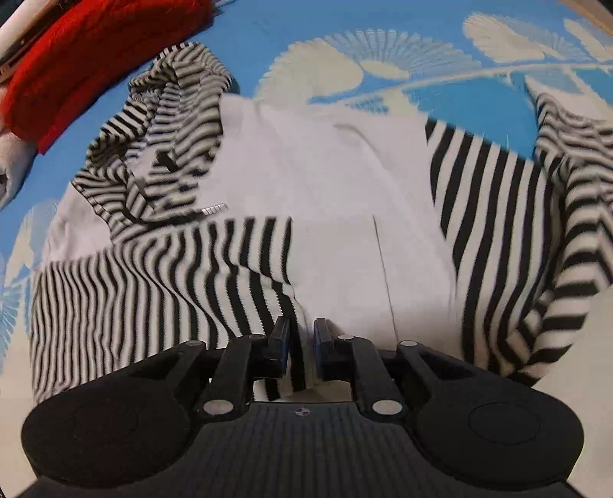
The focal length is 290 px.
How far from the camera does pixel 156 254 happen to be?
225 millimetres

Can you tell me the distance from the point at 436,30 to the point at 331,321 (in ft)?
1.279

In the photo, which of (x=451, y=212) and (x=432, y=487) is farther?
(x=451, y=212)

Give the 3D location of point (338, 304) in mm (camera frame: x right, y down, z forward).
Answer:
(21, 28, 173)

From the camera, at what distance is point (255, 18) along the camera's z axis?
0.396 meters

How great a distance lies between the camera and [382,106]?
0.226 metres

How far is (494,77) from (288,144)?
24.0cm

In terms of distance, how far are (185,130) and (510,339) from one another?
0.332 metres

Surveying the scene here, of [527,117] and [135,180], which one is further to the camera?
[135,180]

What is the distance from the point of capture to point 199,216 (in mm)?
225

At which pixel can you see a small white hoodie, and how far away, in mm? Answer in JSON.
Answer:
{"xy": [345, 172], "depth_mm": 200}

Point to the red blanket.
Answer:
(69, 64)

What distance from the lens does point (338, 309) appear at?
0.561ft

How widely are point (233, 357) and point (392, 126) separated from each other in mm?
213

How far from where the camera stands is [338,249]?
186 millimetres

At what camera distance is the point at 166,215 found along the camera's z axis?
23.6 centimetres

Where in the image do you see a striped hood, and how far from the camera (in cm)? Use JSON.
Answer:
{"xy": [168, 134], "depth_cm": 28.6}

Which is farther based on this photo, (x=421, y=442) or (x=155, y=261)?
(x=155, y=261)

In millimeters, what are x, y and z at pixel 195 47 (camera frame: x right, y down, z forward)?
(-167, -325, 329)

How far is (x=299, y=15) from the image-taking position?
0.355 metres
